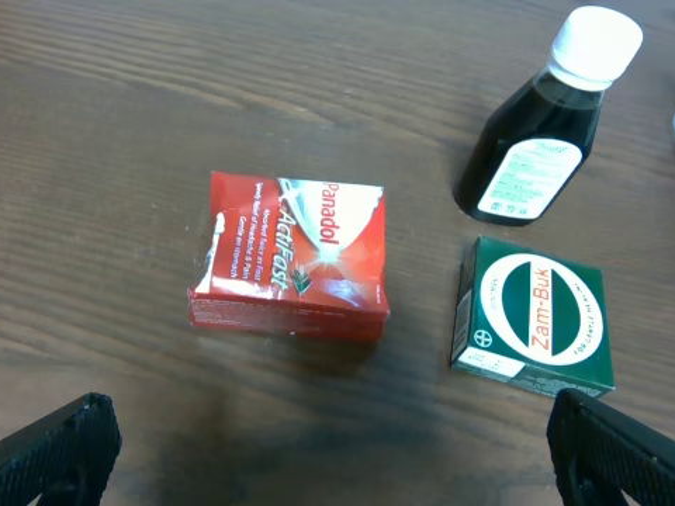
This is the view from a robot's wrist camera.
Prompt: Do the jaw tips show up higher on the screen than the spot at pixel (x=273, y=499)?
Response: yes

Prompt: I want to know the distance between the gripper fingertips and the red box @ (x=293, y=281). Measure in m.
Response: 0.099

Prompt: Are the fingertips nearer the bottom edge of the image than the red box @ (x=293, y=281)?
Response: yes

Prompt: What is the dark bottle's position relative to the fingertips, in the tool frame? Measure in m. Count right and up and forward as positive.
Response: (0.099, 0.027, 0.141)

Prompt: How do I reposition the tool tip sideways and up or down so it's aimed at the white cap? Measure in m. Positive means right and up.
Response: (0.109, 0.070)

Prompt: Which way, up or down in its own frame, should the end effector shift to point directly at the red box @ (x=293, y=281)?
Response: down

